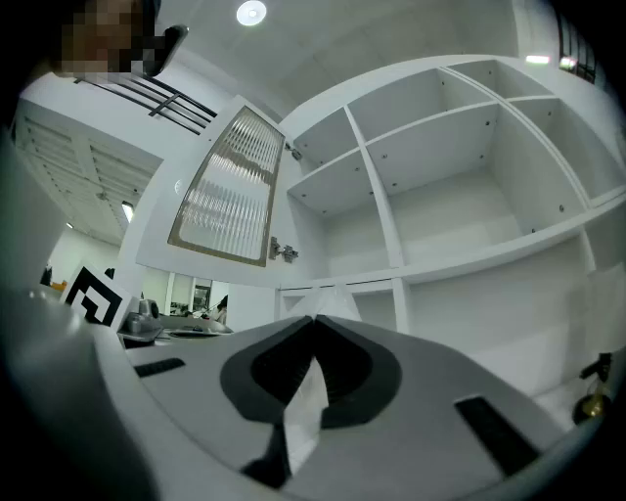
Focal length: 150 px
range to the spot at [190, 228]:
23 centimeters.
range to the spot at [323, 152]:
59 centimeters.
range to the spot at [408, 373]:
4 centimeters.
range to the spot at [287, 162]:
51 centimeters.
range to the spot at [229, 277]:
27 centimeters.
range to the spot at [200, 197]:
26 centimeters.
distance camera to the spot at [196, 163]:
25 centimeters.
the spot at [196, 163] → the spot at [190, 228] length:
16 centimeters.
